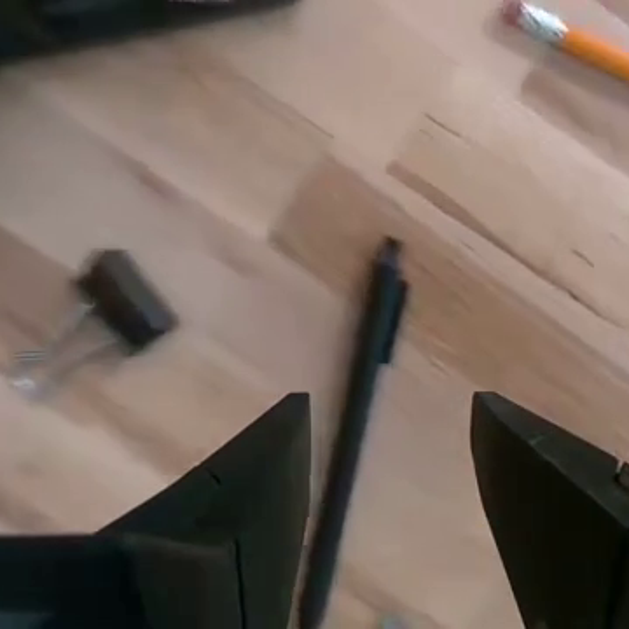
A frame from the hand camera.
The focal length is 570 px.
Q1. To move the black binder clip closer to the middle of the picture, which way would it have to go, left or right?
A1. right

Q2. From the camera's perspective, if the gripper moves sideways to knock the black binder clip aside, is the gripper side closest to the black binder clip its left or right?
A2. left

